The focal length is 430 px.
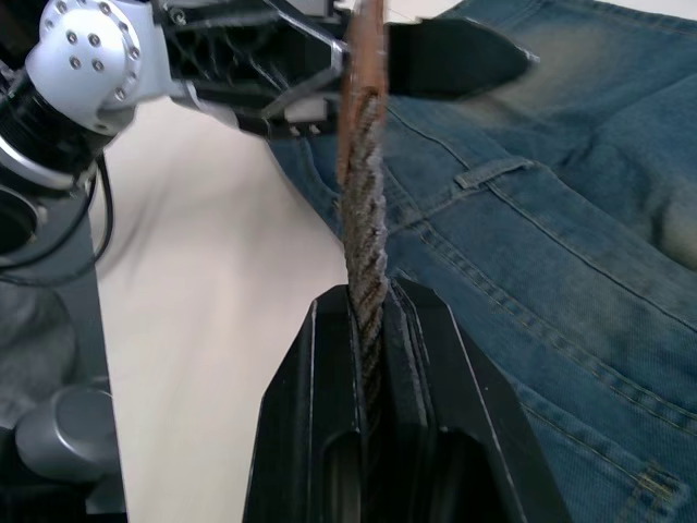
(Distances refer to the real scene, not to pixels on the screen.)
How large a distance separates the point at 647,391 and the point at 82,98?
290 mm

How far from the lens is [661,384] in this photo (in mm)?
184

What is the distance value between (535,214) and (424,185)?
0.221 ft

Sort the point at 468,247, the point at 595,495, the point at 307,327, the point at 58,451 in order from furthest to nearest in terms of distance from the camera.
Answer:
the point at 58,451, the point at 468,247, the point at 595,495, the point at 307,327

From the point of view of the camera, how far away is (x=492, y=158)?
268 mm

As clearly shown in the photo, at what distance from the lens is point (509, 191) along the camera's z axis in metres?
0.25

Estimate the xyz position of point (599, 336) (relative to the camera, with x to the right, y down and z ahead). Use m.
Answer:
(0.120, 0.038, 0.202)

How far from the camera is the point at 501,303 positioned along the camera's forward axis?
0.22m

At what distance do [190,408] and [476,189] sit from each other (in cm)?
20.5

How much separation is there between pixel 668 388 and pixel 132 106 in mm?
279

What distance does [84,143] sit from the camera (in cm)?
22.2

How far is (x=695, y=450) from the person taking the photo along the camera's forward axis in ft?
0.55

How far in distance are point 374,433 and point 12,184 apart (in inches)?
9.77

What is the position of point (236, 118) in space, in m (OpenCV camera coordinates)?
(-0.049, -0.061, 0.186)

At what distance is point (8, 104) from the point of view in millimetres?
205

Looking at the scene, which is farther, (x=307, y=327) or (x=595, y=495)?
(x=595, y=495)

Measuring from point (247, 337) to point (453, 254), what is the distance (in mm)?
126

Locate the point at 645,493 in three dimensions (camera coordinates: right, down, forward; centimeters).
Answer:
(11.7, 9.4, 16.6)

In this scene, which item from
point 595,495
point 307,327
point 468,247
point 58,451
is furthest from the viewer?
point 58,451

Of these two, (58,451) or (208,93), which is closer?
(208,93)

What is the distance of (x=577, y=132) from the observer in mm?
274

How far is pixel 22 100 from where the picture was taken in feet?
0.67
